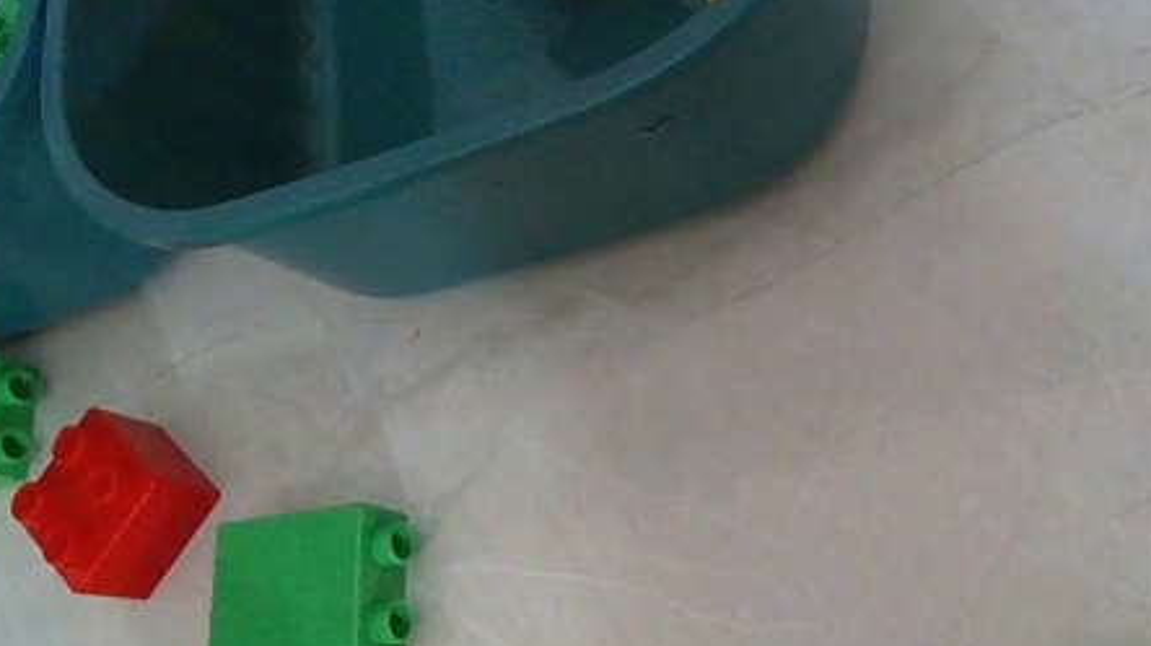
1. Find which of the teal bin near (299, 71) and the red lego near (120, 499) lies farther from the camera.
the teal bin
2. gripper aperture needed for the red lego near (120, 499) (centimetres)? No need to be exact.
3 cm
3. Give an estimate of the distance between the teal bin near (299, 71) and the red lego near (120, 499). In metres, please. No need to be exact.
0.11 m
